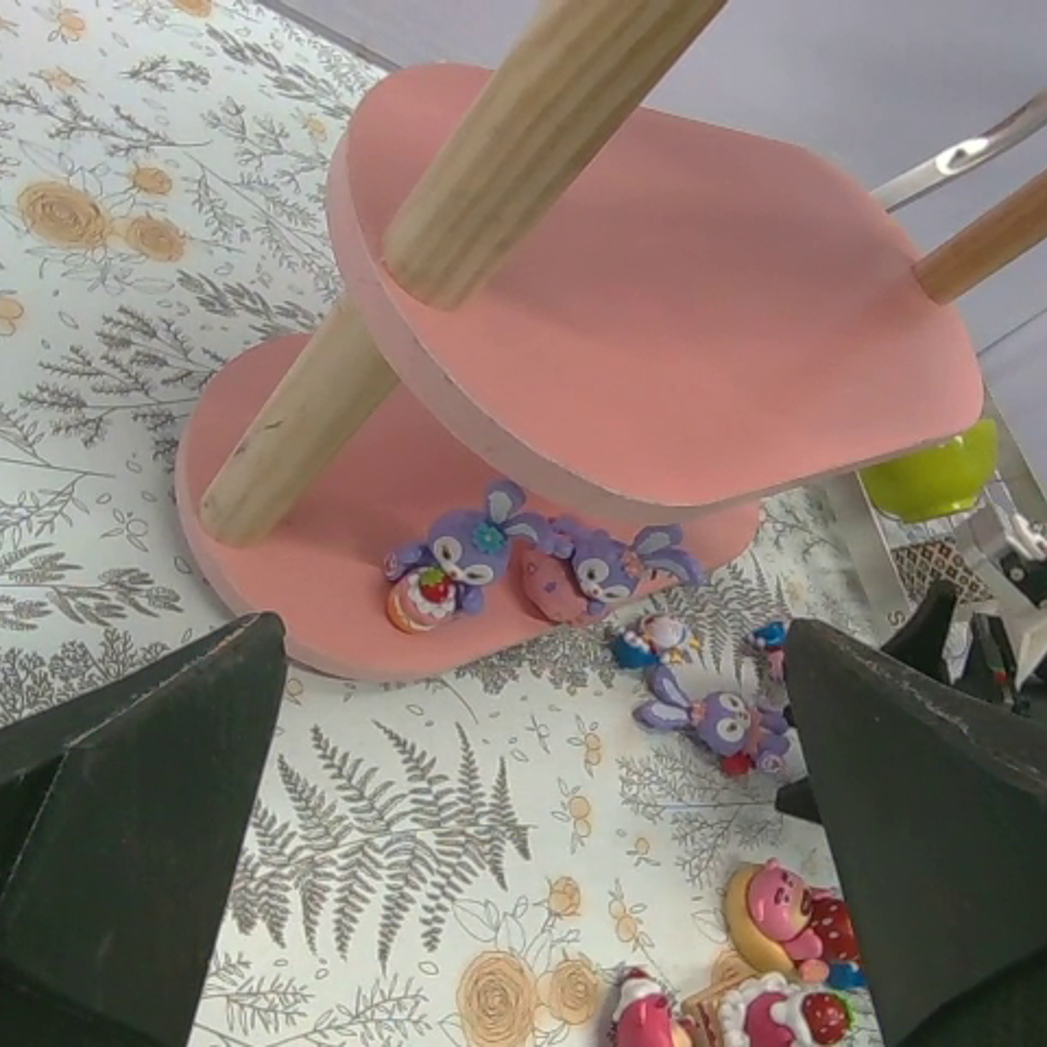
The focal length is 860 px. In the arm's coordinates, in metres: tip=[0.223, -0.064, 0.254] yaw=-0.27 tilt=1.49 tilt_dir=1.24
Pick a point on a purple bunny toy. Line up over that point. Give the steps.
Purple bunny toy: pixel (749, 736)
Where the gripper would land: (155, 874)
Error right in the image ≈ 0.299 m
Error up in the image ≈ 0.113 m
Image right, in the arm's axes = (cos(yaw), sin(yaw)) = (cos(-0.27), sin(-0.27)) = (0.964, -0.267)
Image up, in the arm's axes = (-sin(yaw), cos(yaw)) = (0.267, 0.964)
Move = error right × image right + error up × image up = 0.299 × (0.964, -0.267) + 0.113 × (0.267, 0.964) = (0.318, 0.029) m
Goal = tip + move = (0.223, -0.064) + (0.318, 0.029) = (0.541, -0.035) m
Distance to move = √(0.318² + 0.029²) = 0.319 m
Lined up before moving (within 0.02 m)? 0.319 ≥ 0.02, so no
